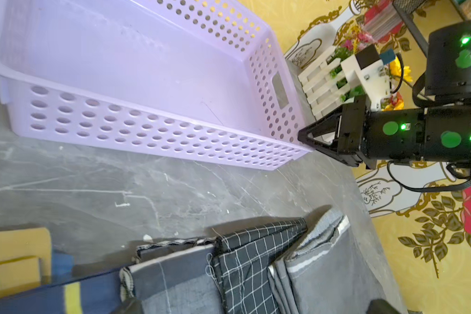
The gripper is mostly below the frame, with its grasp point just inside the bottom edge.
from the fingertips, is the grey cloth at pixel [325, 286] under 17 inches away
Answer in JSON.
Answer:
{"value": true}
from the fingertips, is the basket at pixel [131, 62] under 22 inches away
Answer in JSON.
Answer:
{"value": true}
